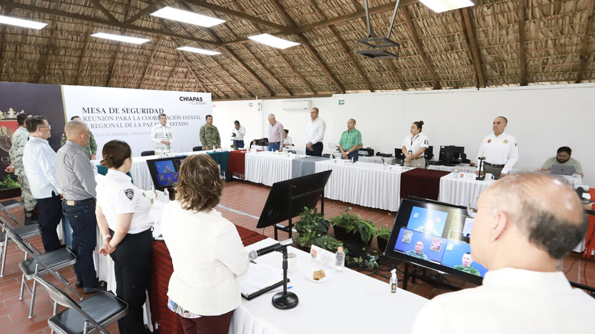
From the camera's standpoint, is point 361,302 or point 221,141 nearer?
point 361,302

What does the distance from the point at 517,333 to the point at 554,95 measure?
28.6 feet

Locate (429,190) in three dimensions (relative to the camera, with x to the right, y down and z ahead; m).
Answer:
(2.18, 0.40, 5.05)

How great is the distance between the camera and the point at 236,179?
8.40 meters

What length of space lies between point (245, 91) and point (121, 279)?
40.2 feet

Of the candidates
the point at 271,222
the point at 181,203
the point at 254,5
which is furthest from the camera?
the point at 254,5

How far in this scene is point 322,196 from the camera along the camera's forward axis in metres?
3.62

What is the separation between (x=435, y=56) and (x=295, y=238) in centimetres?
677

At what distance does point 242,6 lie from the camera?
8205 mm

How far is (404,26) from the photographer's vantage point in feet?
23.7

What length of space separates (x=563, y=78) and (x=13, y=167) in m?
10.9

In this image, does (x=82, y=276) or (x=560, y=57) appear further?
(x=560, y=57)

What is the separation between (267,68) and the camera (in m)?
11.1

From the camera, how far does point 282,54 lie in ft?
32.5

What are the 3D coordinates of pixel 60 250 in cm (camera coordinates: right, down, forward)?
(-234, 83, 291)

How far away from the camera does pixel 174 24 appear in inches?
406

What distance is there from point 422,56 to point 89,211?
7798 millimetres

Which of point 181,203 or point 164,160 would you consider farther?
point 164,160

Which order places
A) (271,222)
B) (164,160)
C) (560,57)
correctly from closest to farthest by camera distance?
(271,222)
(164,160)
(560,57)

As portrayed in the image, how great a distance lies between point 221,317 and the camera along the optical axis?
1462mm

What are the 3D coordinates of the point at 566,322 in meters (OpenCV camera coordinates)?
(0.50, 0.29, 0.57)

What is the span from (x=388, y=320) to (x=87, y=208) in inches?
105

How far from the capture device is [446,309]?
2.01 ft
